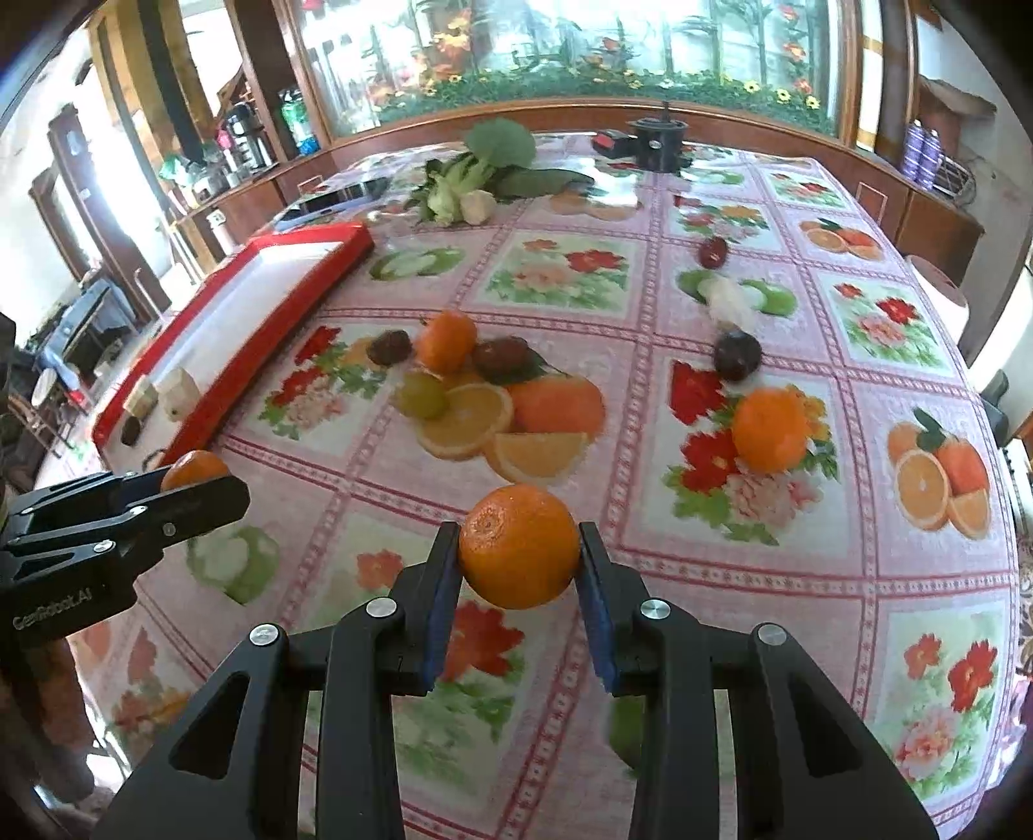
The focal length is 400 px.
**I'd like to know the width of the green grape located at 423,396.
a. 2.6 centimetres
b. 4.8 centimetres**
a. 2.6 centimetres

**Could you check which is nearer to the camera, the green grape located at 423,396 or the black pot located at 659,139?
a. the green grape
b. the black pot**
a. the green grape

